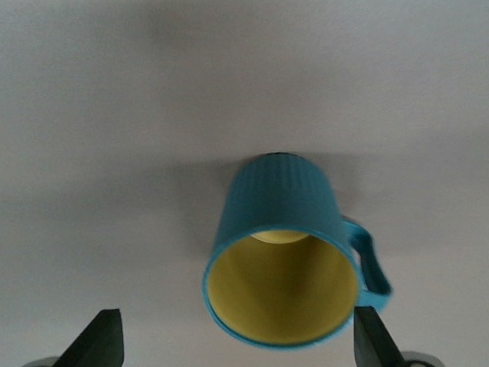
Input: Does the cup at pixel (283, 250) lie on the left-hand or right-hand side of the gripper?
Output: right
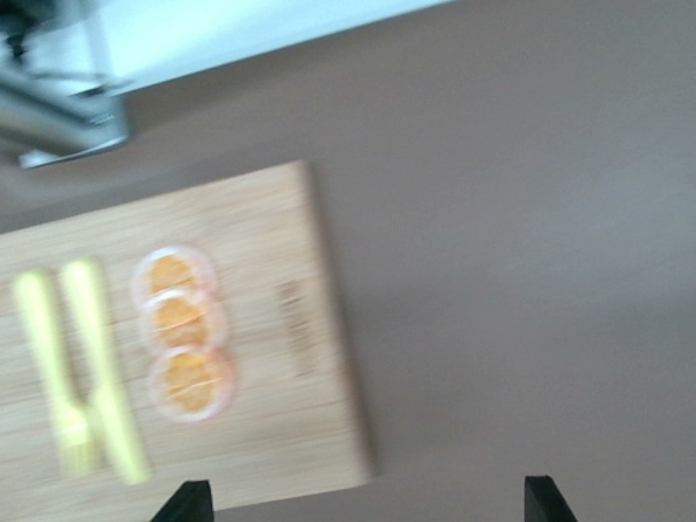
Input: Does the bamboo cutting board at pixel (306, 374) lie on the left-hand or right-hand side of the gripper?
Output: left
